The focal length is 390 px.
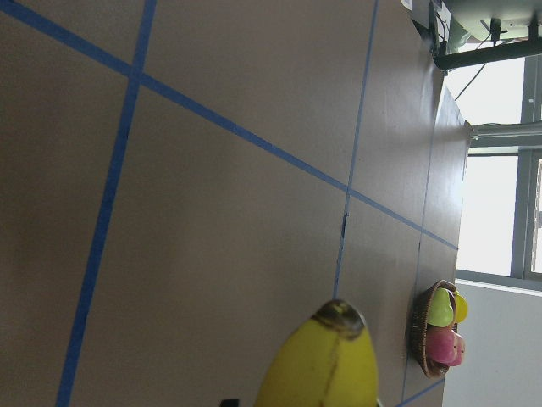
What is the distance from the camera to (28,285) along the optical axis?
0.258 metres

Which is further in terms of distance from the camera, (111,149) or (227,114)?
(227,114)

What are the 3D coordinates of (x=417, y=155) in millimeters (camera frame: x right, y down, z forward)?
(327, -110, 875)

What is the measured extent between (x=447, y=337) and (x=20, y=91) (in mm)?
937

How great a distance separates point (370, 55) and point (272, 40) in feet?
0.889

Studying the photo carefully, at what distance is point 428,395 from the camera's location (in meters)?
1.045

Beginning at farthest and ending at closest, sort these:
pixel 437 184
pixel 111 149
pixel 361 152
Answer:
pixel 437 184
pixel 361 152
pixel 111 149

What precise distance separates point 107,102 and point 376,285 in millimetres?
582

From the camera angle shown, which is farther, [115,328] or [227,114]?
[227,114]

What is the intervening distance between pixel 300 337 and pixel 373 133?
1.971ft

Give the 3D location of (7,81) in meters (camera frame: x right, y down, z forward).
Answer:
(-0.164, -0.076, 0.242)

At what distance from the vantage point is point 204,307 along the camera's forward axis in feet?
1.264

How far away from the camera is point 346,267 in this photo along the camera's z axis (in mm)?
629

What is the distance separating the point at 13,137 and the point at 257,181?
24.3 centimetres

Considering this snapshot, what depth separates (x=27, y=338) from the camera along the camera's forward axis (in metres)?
0.259

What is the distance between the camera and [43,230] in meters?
0.264

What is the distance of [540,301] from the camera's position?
1971 mm

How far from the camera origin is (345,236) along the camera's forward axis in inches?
24.41

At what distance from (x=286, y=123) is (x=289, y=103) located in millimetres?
25

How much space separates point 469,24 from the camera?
39.64 inches

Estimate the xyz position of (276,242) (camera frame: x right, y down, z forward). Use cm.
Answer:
(0.7, 4.5, 47.4)

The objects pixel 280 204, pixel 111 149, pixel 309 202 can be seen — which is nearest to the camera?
pixel 111 149

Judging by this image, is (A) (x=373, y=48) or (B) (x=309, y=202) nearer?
(B) (x=309, y=202)
